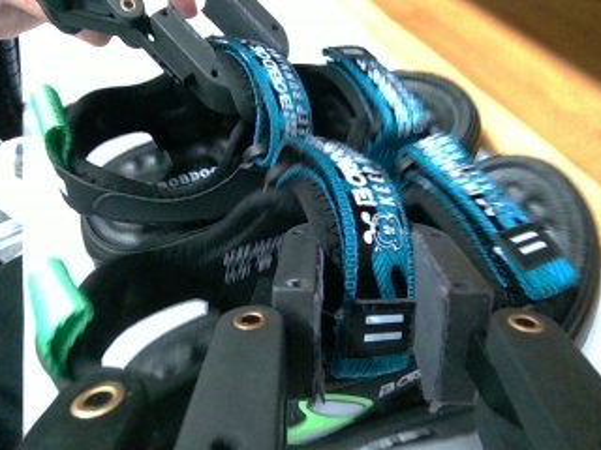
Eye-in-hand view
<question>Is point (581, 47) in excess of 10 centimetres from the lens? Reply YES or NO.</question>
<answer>YES</answer>
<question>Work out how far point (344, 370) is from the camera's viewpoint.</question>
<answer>Approx. 8.2 centimetres</answer>
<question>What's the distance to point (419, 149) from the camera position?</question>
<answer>Approx. 11.8 centimetres</answer>
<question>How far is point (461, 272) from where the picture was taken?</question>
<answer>Approx. 7.3 centimetres</answer>
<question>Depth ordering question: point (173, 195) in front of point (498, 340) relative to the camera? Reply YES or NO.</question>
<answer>NO</answer>
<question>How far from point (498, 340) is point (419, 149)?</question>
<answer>Approx. 7.0 centimetres</answer>
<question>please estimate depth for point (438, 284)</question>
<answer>Approx. 7.1 centimetres</answer>
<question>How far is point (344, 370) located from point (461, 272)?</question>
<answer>Approx. 3.0 centimetres</answer>
